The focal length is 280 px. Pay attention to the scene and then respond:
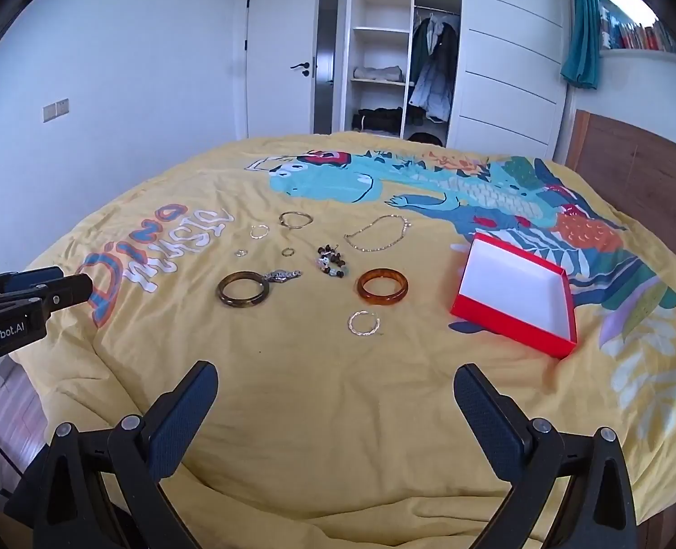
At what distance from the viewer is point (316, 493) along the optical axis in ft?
0.623

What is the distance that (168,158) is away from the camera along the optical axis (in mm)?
1632

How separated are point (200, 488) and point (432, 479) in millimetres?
214

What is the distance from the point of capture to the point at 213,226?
1.736 feet

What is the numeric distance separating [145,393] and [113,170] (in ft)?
5.582

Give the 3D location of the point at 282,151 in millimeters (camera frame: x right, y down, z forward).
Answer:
(-226, -507, 1048)

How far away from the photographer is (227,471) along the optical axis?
196 mm

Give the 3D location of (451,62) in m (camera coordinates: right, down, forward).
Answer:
(0.676, -1.276, 1.205)

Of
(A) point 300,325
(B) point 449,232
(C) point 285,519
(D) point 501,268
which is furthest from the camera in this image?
(B) point 449,232

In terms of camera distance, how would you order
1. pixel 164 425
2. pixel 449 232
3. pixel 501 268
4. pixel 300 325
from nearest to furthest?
1. pixel 164 425
2. pixel 300 325
3. pixel 501 268
4. pixel 449 232

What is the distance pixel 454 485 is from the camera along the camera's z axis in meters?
0.191

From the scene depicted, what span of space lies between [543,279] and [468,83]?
1412mm

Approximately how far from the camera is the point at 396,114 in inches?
61.61

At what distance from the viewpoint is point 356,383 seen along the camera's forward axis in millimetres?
281

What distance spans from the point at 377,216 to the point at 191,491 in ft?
1.865

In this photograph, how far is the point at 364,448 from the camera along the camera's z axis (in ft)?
0.737

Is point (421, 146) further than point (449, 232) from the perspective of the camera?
Yes

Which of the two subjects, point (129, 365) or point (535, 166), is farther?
point (535, 166)

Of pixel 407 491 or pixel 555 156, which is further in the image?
pixel 555 156

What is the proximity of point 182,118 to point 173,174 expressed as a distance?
122.4 cm

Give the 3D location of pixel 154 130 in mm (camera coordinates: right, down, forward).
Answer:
(-1251, -1002, 1411)

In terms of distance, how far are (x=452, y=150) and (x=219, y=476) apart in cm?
146.1

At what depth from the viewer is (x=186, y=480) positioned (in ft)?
0.561
